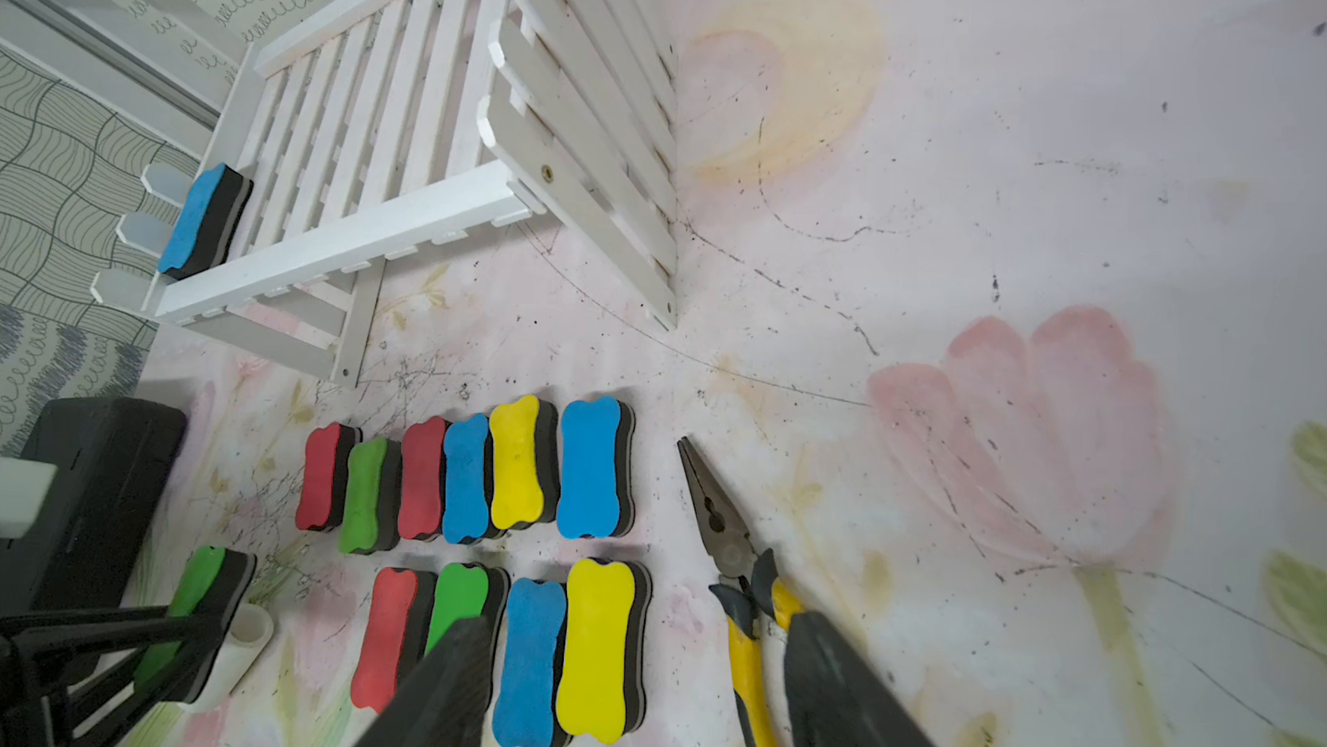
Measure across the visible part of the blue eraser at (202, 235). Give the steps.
Real size ≈ 7.0 cm
Opposite edges: (183, 278), (232, 169)
Size in pixels = √((232 - 183)² + (278 - 169)²) = 120 px
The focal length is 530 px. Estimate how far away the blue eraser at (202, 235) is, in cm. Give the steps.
Distance = focal length · real size / size in pixels = 530 · 7.0 / 120 = 30.9 cm
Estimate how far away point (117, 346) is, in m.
0.67
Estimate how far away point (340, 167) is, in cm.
29.6
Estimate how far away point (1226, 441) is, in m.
0.20
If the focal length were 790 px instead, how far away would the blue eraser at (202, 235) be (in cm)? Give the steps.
Distance = focal length · real size / size in pixels = 790 · 7.0 / 120 = 46.1 cm
